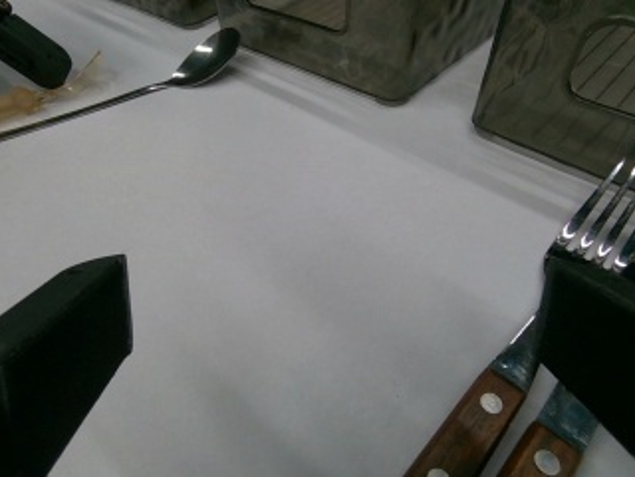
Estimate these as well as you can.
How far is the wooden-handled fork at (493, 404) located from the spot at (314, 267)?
76 millimeters
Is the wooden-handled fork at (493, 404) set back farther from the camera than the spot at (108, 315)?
Yes
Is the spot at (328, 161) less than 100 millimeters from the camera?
No
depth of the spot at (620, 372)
75 millimeters
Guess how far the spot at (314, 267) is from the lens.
168 millimeters
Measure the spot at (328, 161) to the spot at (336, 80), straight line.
69 millimeters
